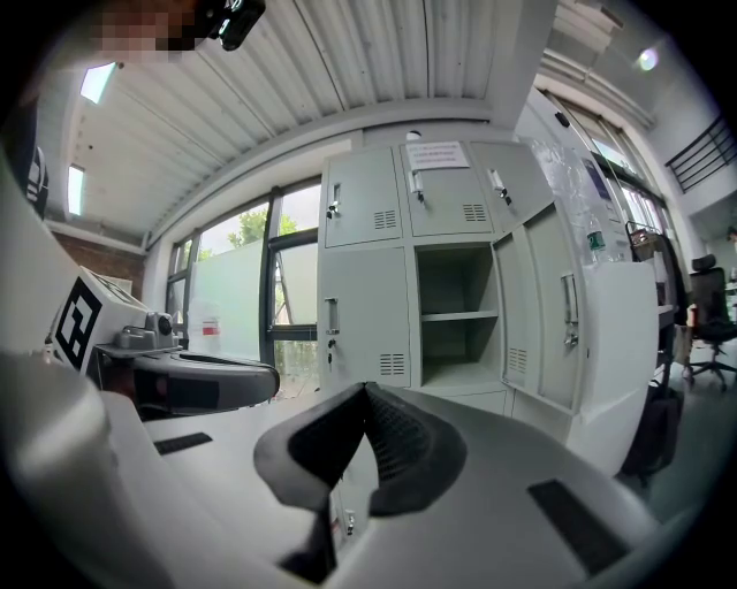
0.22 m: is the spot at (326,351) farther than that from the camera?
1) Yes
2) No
1)
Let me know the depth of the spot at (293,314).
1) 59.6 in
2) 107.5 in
1)
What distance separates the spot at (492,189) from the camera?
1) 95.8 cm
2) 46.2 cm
2)
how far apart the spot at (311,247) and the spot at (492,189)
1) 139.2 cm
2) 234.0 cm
1)
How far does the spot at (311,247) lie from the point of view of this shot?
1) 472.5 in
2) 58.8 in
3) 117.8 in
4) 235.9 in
2)
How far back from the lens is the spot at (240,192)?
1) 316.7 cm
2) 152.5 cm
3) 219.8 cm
2)
